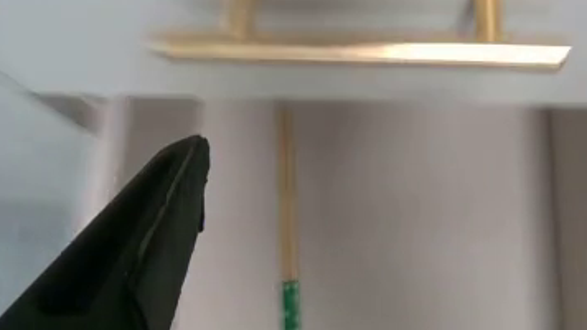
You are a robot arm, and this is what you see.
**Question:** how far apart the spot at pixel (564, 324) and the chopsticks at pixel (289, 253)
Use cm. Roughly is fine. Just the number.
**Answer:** 24

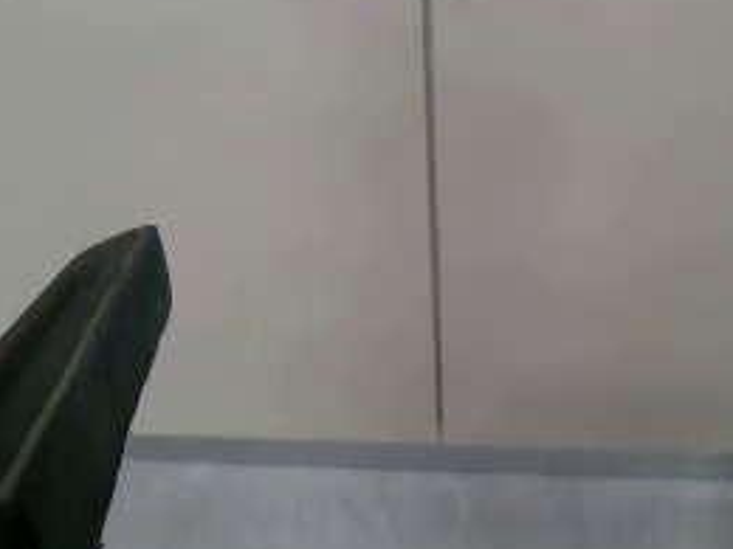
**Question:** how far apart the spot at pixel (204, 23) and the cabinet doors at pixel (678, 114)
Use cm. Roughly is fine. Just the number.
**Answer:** 29

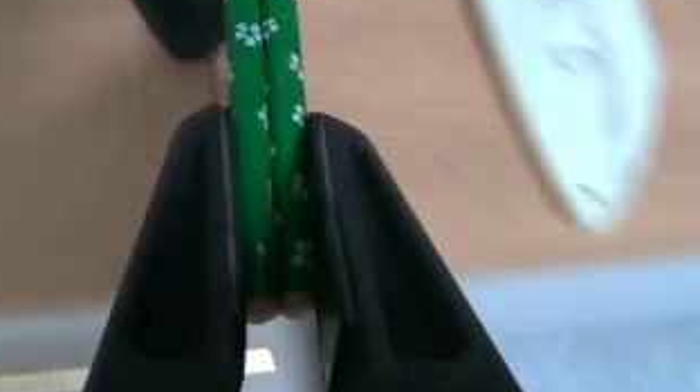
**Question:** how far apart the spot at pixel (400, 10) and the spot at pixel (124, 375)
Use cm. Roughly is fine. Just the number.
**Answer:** 20

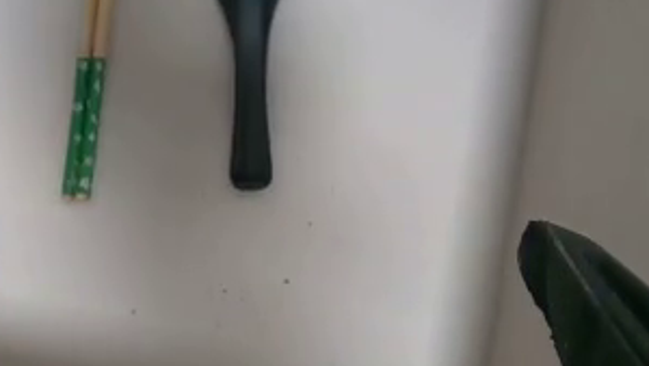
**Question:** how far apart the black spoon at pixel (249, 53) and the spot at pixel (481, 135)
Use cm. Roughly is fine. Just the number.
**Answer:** 13

